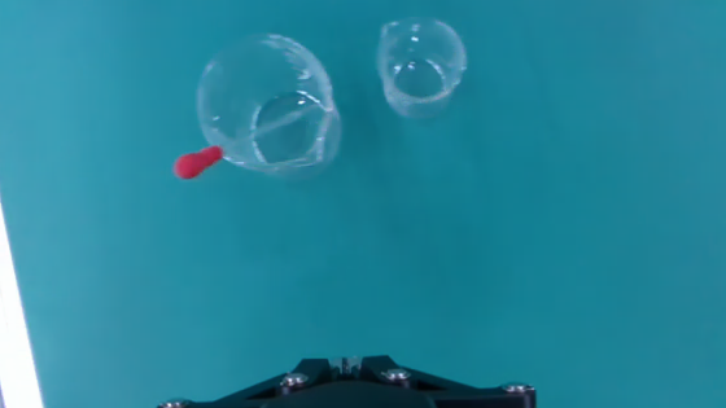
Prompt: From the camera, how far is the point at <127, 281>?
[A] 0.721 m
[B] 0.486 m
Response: B

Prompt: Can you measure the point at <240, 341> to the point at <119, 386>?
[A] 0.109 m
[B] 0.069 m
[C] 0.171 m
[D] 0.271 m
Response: A

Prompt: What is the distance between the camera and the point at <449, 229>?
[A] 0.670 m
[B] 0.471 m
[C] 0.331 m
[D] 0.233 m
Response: B

